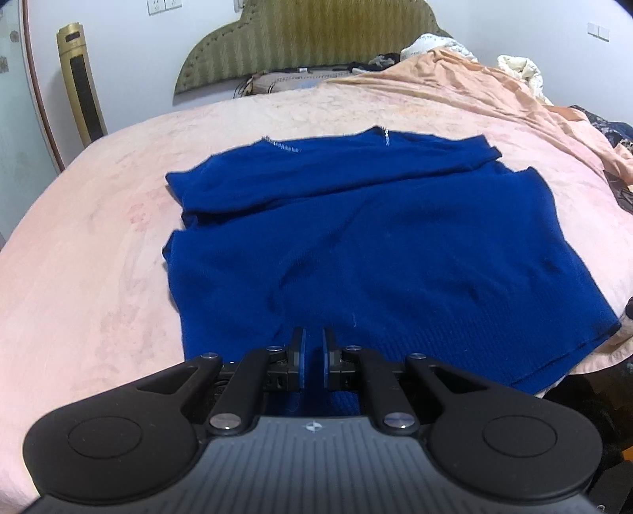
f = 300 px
The range from the camera to point (239, 406) is 0.064 m.
Comparing how far point (97, 145) and point (240, 340) are from the camera, the farther is point (97, 145).
The camera sees point (206, 38) at a depth of 1.093 m.
Ranking point (361, 222) and point (268, 11) by depth, the farther comes out as point (268, 11).
The Euclidean distance from point (361, 222) to point (97, 145) measures 0.766 m.
Point (291, 94) is at a depth of 0.714 m.
